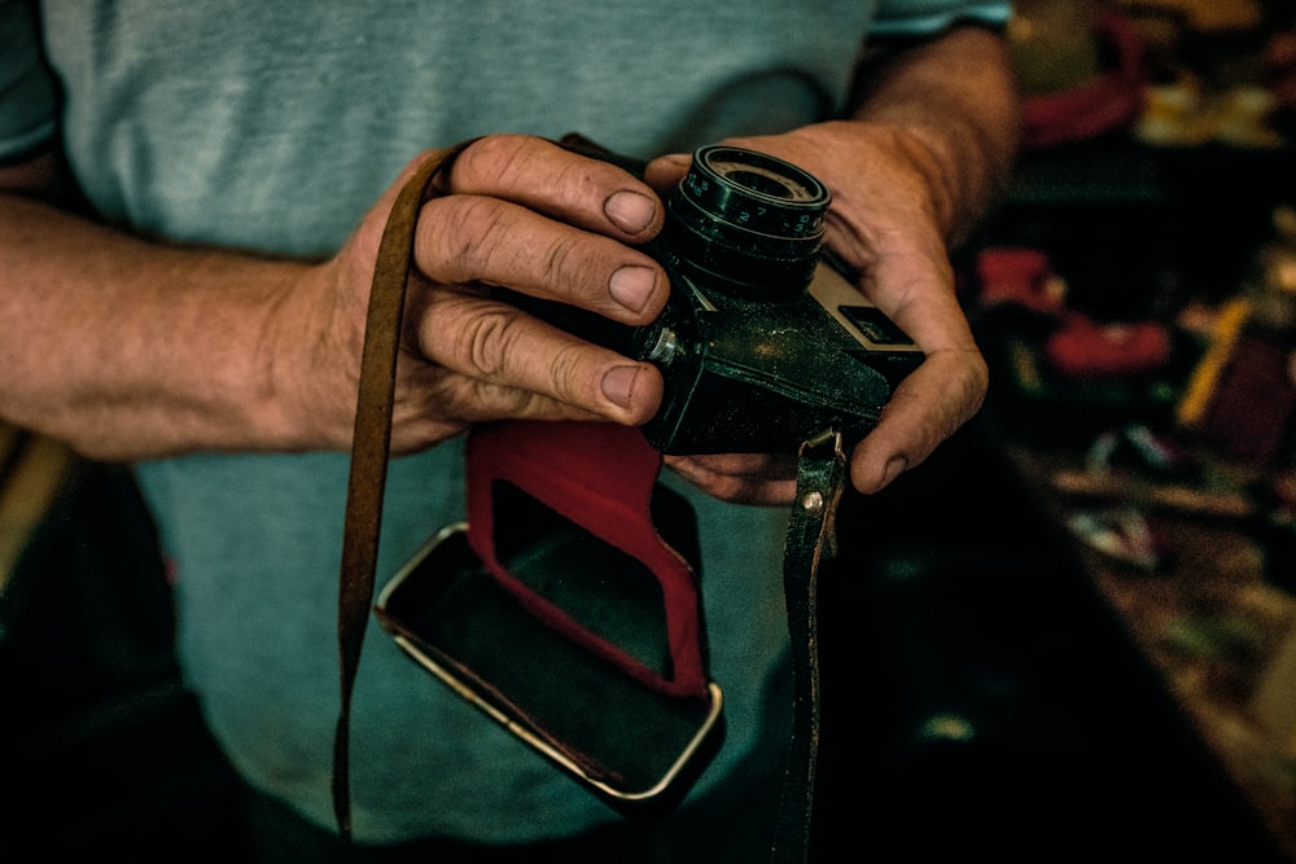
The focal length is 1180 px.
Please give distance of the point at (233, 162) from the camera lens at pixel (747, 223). 233 millimeters
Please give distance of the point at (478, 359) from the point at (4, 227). 233 millimeters
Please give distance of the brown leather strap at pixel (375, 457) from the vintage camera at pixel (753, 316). 122 millimeters
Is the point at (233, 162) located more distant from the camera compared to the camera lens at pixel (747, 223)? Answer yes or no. yes
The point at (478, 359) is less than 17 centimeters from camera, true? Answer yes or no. no
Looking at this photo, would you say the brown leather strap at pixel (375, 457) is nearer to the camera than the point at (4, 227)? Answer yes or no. yes
